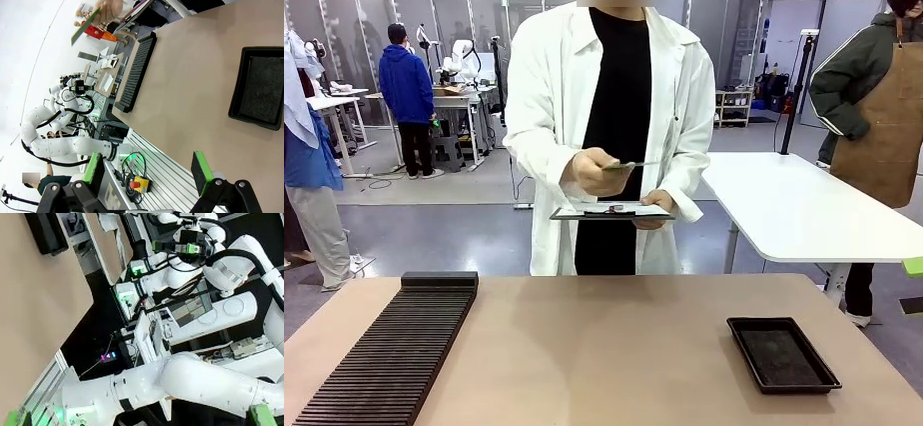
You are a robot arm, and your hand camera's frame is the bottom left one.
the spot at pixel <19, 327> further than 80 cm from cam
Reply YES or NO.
NO.
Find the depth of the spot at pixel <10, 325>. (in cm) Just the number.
62.3
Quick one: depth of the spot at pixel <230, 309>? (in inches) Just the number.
163.3
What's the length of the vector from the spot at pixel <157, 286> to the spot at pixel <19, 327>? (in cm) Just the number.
150.1
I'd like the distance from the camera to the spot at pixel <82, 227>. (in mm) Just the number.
2269
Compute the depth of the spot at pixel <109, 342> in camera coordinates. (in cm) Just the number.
232.9
